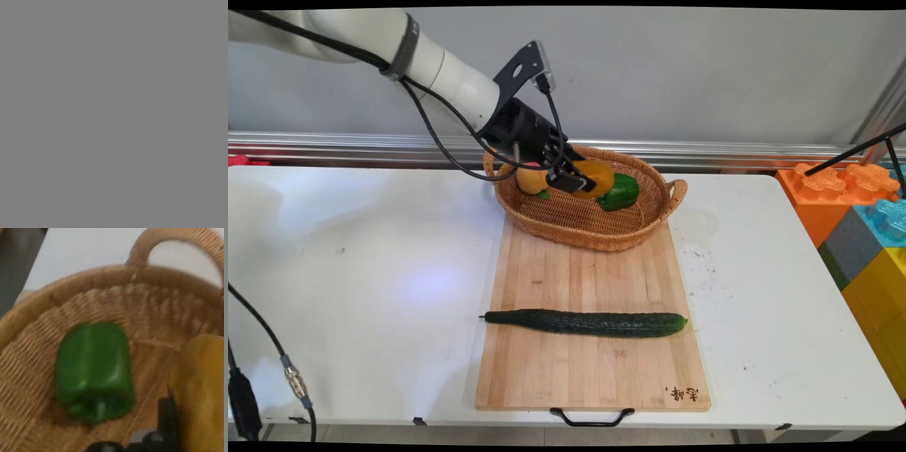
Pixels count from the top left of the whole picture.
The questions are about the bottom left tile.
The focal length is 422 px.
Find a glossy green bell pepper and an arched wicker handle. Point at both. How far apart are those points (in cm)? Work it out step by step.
Glossy green bell pepper: pixel (94, 369), depth: about 34.5 cm
Arched wicker handle: pixel (183, 237), depth: about 34.8 cm
Gap across the image: about 13.1 cm
Depth gap = 34.8 - 34.5 = 0.3 cm
Total distance = sqrt(gap across the image^2 + depth gap^2) = sqrt(13.1^2 + 0.3^2) = 13.1 cm
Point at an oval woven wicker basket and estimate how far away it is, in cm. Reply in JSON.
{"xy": [6, 410], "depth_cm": 38.0}
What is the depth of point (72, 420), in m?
0.39
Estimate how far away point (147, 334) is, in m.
0.42
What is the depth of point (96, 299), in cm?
40.8
